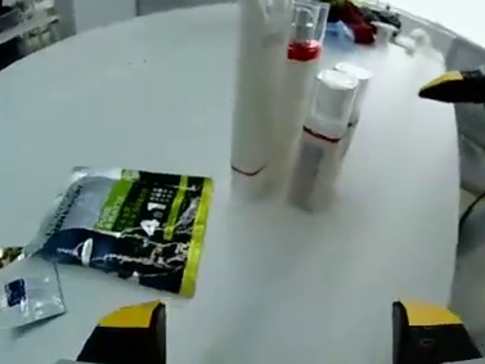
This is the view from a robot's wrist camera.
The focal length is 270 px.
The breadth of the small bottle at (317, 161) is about 1.1 in.
